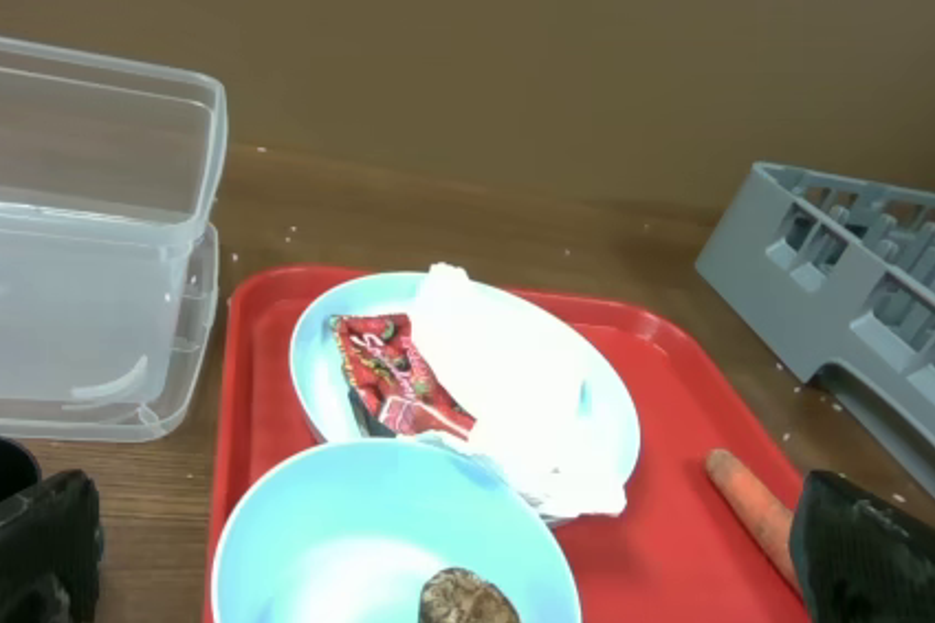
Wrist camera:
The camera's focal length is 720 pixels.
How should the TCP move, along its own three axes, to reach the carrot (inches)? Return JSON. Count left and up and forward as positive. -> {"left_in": -5.9, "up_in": -7.6, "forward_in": 7.2}
